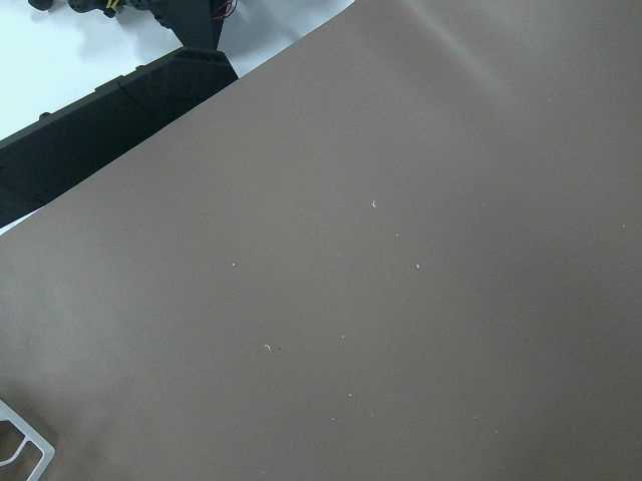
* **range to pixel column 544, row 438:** 36.8 cm
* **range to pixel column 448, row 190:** 43.1 cm
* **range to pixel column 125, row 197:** 49.0 cm
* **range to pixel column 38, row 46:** 70.1 cm
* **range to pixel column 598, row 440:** 36.1 cm
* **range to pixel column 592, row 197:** 40.7 cm
